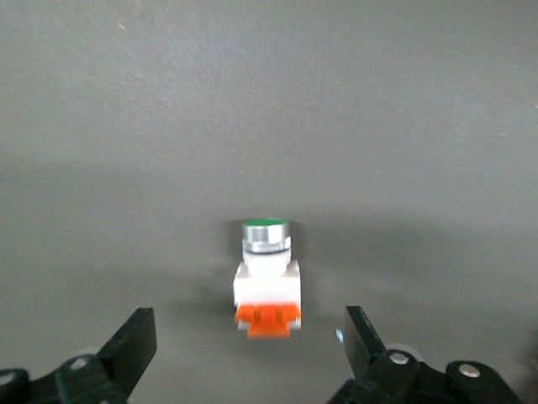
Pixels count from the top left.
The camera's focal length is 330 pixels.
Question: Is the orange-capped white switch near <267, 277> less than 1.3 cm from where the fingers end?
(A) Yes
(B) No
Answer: (B) No

